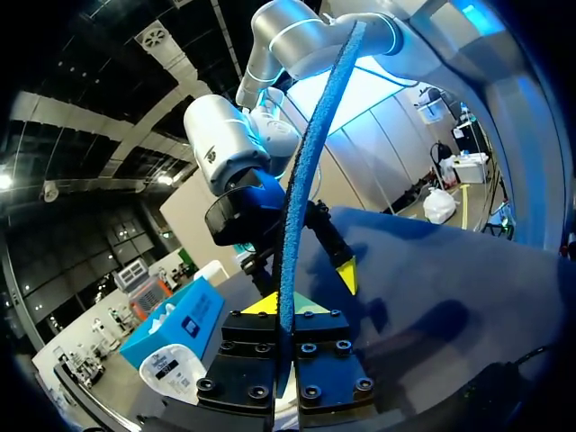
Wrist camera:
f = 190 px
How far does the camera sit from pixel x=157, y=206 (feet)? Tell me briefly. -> Pixel x=157, y=206 has a depth from the camera of 20 feet.
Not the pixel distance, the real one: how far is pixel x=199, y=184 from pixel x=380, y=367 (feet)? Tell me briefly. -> The Euclidean distance from pixel x=199, y=184 to pixel x=380, y=367 measures 9 feet.
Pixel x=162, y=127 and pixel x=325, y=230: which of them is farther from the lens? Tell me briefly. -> Between pixel x=162, y=127 and pixel x=325, y=230, the one lying at greater depth is pixel x=162, y=127.
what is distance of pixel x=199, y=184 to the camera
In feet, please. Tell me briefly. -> The depth of pixel x=199, y=184 is 8 feet.
